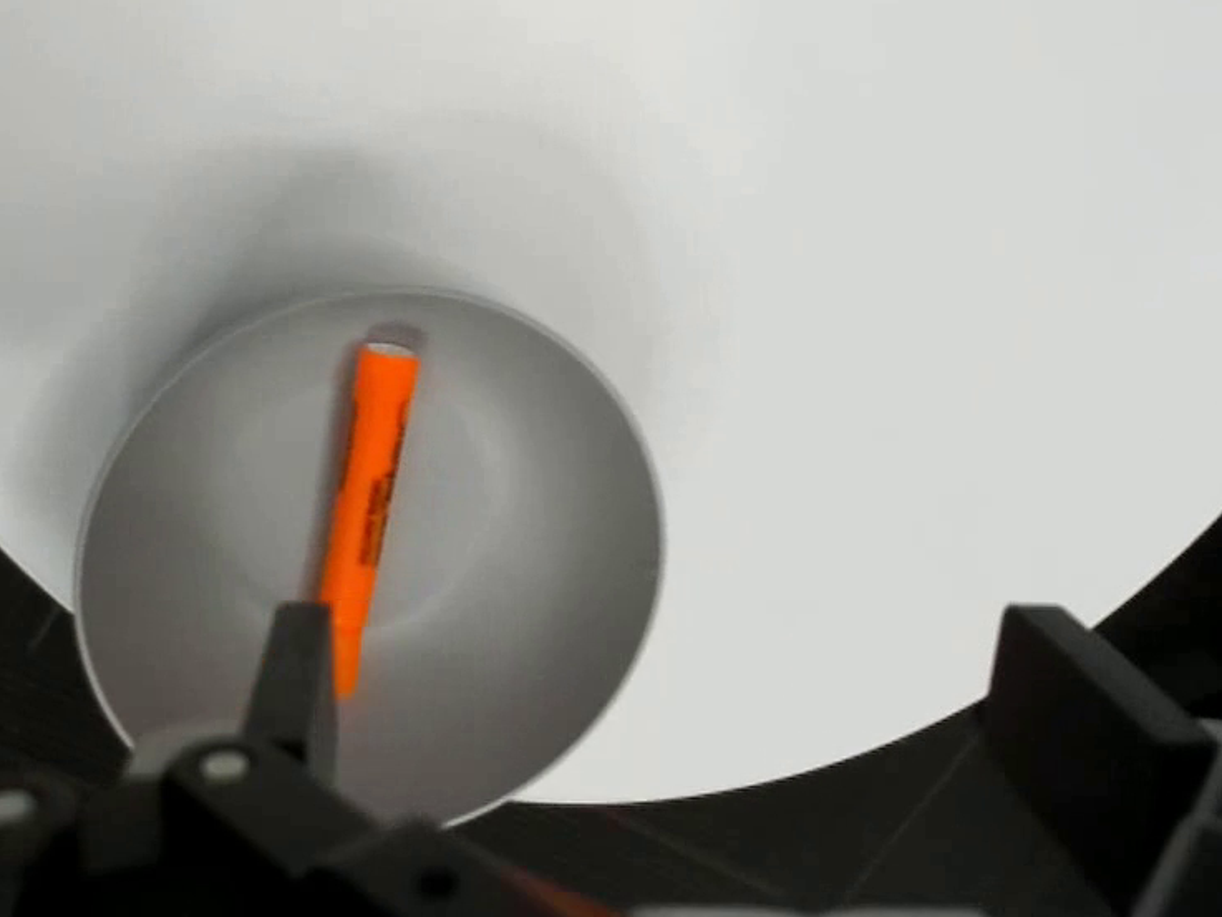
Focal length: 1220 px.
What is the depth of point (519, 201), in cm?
38.1
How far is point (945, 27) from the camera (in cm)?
39.4
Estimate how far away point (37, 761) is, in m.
1.280
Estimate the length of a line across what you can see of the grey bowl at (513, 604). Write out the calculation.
True size ~ 16.4 cm
Opposite edges: (110, 464), (646, 623)
Size in pixels = sqrt((646 - 110)**2 + (623 - 464)**2) = 559 px
